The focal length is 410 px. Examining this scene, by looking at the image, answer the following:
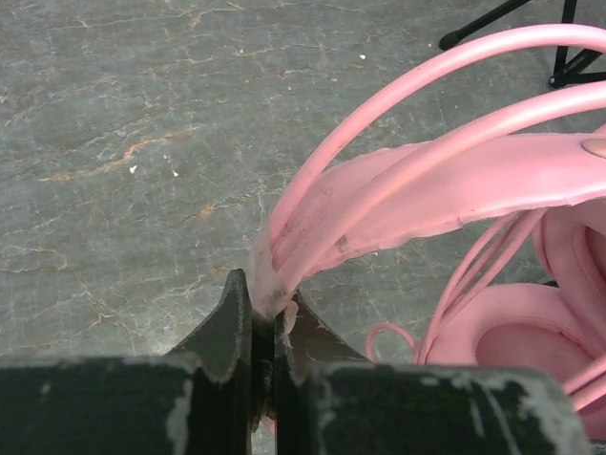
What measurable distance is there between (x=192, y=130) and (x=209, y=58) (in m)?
0.103

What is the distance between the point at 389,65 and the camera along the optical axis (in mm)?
547

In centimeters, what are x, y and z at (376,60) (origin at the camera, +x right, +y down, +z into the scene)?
(9.5, -21.7, 54.6)

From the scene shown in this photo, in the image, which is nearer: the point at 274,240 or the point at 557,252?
the point at 274,240

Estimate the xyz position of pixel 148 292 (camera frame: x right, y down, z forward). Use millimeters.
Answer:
(-160, 67, 414)

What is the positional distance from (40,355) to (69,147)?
8.82 inches

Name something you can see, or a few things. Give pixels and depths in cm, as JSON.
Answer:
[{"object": "pink headset", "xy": [528, 180], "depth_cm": 10.2}]

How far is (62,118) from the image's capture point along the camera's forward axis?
45.3 centimetres

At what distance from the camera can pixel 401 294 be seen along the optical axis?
458 millimetres

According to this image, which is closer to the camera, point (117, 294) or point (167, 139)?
point (117, 294)

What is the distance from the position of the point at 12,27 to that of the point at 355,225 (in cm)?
58.2

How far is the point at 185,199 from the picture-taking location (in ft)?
1.474

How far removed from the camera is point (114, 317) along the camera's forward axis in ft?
1.317

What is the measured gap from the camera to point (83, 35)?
1.604 feet

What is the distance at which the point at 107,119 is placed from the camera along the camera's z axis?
1.516 ft

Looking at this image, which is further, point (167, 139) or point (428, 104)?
point (428, 104)

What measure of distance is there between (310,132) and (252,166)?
8.4 cm

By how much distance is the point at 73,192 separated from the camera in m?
0.431
